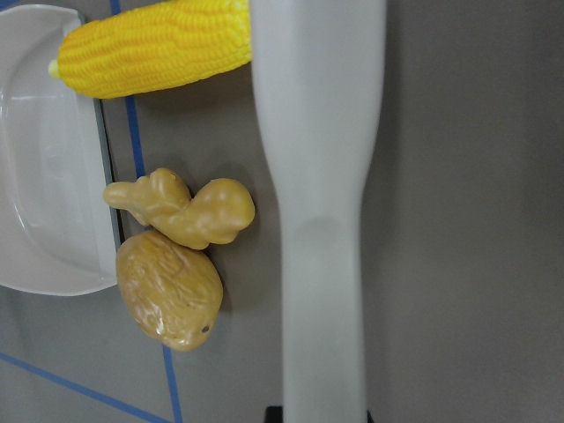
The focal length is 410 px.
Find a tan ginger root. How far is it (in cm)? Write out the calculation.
Position in the image: (210, 218)
Endpoints: (173, 240), (182, 182)
Size in pixels = √((182 − 173)² + (240 − 182)²) = 59 px
Physical size ≈ 4.1 cm
Distance = focal length × physical size / size in pixels = 410 × 4.1 / 59 = 28.5 cm
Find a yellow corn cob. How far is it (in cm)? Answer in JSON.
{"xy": [173, 43], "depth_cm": 22.5}
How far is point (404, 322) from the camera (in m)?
0.24
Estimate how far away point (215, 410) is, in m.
0.34
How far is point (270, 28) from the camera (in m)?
0.13
